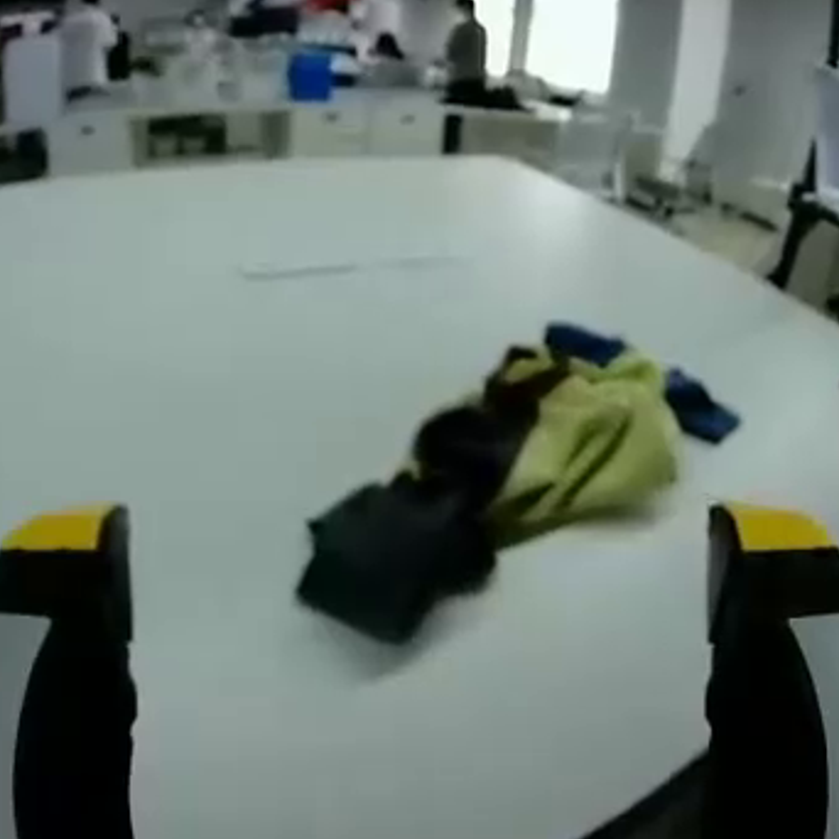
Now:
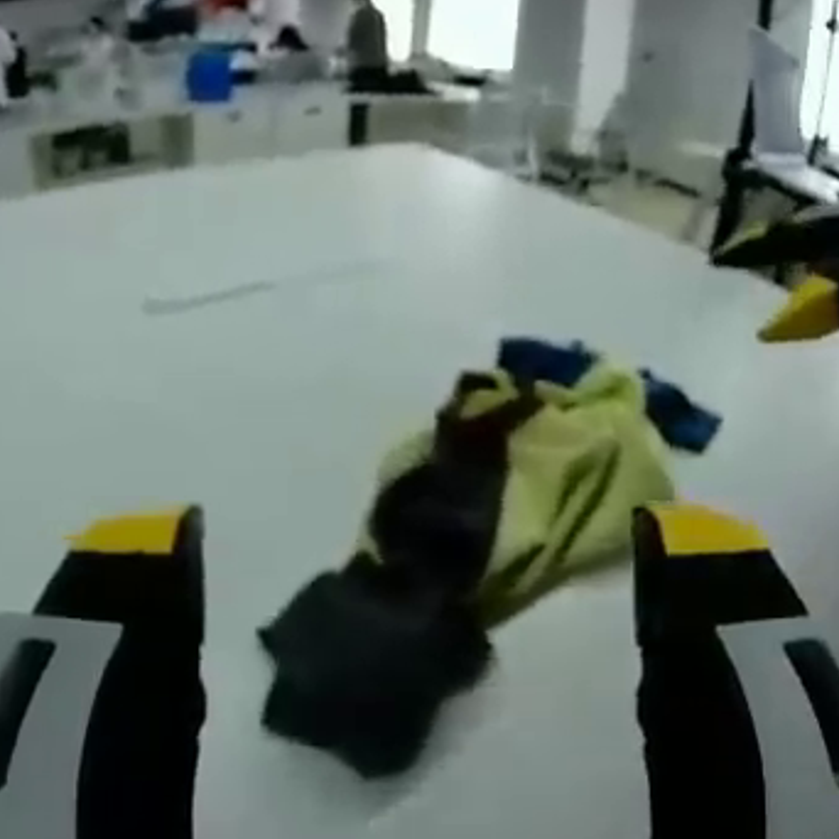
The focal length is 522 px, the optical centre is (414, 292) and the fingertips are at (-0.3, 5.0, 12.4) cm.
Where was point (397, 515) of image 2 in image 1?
[437, 441]
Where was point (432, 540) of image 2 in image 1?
[463, 463]
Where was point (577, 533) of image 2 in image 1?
[585, 482]
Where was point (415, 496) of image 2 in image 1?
[456, 436]
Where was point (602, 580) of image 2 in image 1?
[602, 530]
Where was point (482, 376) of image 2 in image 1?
[526, 350]
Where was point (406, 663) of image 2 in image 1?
[424, 546]
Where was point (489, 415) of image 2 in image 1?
[527, 381]
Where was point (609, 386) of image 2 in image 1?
[633, 369]
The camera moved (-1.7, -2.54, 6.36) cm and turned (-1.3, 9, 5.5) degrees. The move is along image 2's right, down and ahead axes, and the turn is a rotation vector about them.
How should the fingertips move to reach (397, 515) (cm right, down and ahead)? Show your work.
Same point in image 1: (437, 441)
Lens distortion: too large to triangulate
Estimated depth ~ 22.5 cm
Right of the camera ~ -0.8 cm
Down from the camera ~ 10.3 cm
From the fingertips = (right, down, depth) - fingertips = (-0.8, 10.3, 22.5) - (-0.3, 5.0, 12.4) = (-0.5, 5.3, 10.1) cm
Would closing now pinch that exact spot? no
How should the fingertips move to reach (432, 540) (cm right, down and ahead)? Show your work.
Same point in image 1: (463, 463)
Lens distortion: too large to triangulate
Estimated depth ~ 21.5 cm
Right of the camera ~ 0.8 cm
Down from the camera ~ 11.2 cm
From the fingertips = (right, down, depth) - fingertips = (0.8, 11.2, 21.5) - (-0.3, 5.0, 12.4) = (1.1, 6.2, 9.1) cm
Would closing now pinch that exact spot? no
